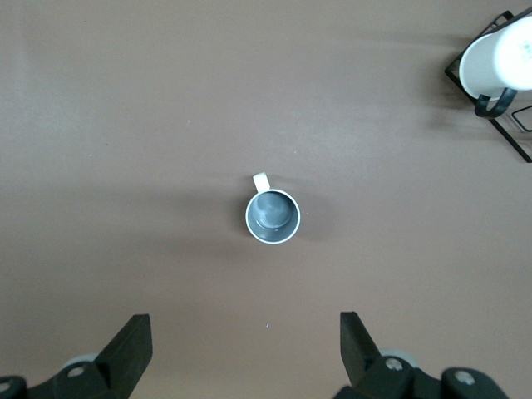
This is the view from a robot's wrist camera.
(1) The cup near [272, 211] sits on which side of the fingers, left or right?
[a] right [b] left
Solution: a
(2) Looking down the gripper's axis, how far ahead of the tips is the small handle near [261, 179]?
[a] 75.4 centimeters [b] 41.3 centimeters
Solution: b
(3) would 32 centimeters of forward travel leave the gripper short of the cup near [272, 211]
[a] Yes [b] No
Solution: a
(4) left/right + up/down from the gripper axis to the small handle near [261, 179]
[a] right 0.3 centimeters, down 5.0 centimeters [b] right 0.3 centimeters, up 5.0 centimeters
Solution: b
